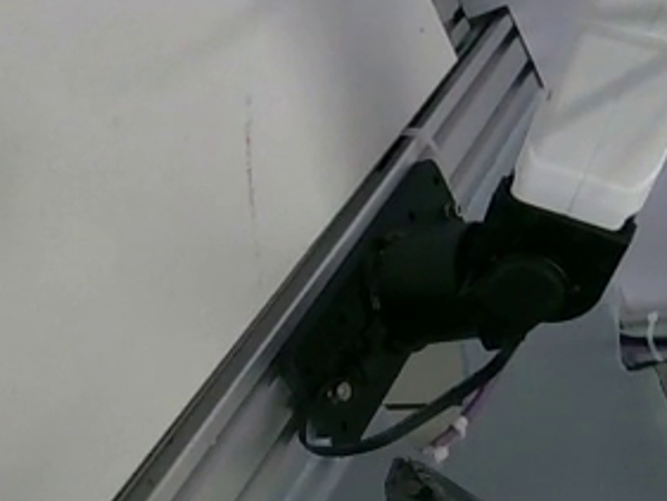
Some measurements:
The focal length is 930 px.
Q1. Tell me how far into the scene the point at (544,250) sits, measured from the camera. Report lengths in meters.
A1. 0.444 meters

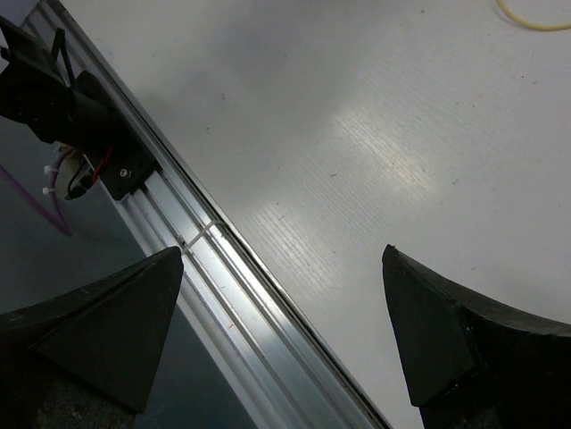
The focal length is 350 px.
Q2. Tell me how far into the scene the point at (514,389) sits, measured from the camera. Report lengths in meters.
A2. 0.060 meters

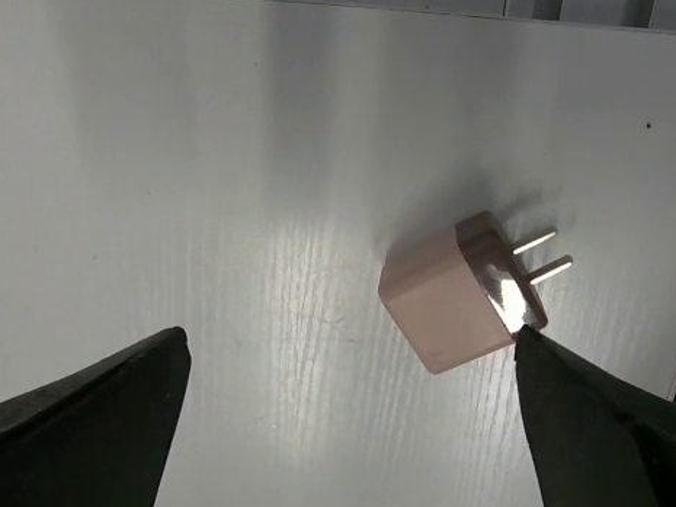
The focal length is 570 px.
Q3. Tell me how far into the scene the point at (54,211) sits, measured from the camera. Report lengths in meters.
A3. 0.221 meters

